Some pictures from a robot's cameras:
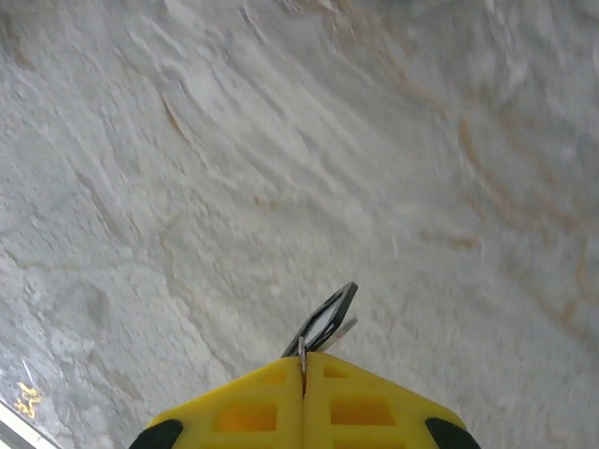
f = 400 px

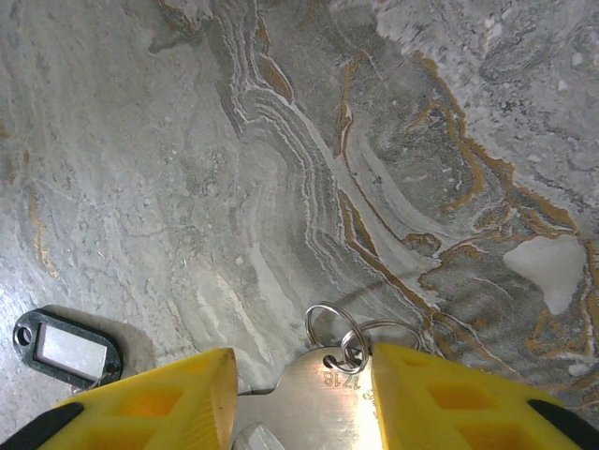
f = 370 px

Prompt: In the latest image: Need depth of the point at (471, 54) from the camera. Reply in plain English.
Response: The depth is 9.6 cm.

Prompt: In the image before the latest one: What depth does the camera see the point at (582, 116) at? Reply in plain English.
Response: 15.2 cm, roughly.

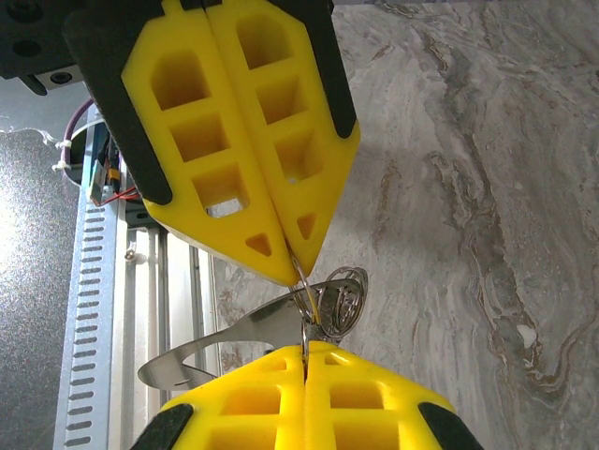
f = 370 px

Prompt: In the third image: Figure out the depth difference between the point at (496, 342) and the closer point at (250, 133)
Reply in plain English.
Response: That's about 26.3 cm.

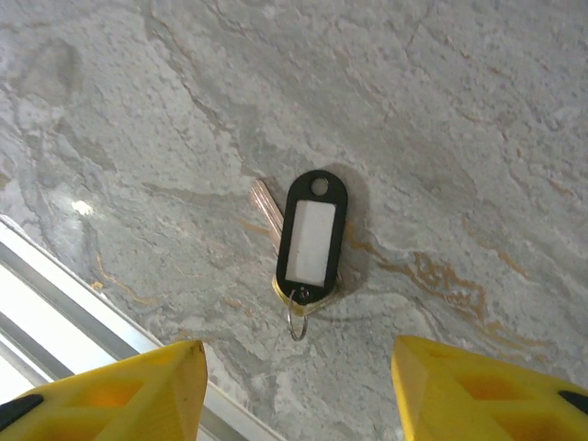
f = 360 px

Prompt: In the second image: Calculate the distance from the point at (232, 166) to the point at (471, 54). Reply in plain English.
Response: Best guess: 7.5 cm.

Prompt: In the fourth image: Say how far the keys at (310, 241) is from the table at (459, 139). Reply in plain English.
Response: Approximately 6.2 cm.

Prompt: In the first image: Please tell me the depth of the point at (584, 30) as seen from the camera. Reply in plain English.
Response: The depth is 15.1 cm.

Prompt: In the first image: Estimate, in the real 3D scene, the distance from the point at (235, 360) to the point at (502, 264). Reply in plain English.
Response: Around 12.5 cm.

